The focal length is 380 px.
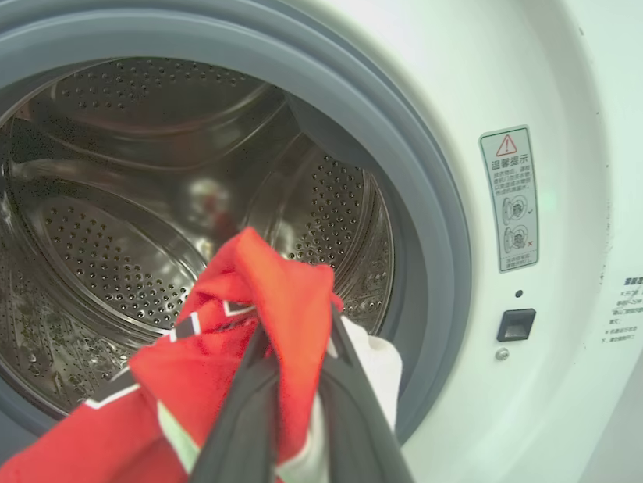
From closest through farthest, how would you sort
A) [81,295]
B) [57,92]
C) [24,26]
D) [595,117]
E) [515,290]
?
1. [24,26]
2. [595,117]
3. [515,290]
4. [57,92]
5. [81,295]

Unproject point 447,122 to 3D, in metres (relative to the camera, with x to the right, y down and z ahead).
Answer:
(0.058, -0.055, 0.178)

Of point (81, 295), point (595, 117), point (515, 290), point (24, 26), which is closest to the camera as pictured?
point (24, 26)

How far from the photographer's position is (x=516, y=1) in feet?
0.517

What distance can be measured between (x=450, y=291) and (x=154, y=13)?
19.0 cm

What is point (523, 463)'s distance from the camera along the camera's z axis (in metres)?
0.268

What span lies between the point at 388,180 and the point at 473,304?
0.095 metres

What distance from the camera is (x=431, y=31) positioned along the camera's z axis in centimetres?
15.9

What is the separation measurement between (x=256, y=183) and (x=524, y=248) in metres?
0.349

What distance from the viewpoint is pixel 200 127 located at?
0.446 metres

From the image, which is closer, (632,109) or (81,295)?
(632,109)

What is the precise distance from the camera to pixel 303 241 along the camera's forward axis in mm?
516

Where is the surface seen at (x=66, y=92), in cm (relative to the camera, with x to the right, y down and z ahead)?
(-27.6, -16.2, 39.1)

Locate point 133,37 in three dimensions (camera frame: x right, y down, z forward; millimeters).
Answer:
(-68, -74, 133)

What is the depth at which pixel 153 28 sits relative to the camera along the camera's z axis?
133 mm

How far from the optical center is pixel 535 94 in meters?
0.179

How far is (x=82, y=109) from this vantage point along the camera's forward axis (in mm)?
406

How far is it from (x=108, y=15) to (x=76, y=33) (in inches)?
0.53

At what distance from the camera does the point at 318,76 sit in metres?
0.153

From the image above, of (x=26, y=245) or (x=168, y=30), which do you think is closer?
(x=168, y=30)

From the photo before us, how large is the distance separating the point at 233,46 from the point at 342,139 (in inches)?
2.85

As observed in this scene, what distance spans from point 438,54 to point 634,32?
3.39 inches

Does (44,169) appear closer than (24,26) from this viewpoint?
No
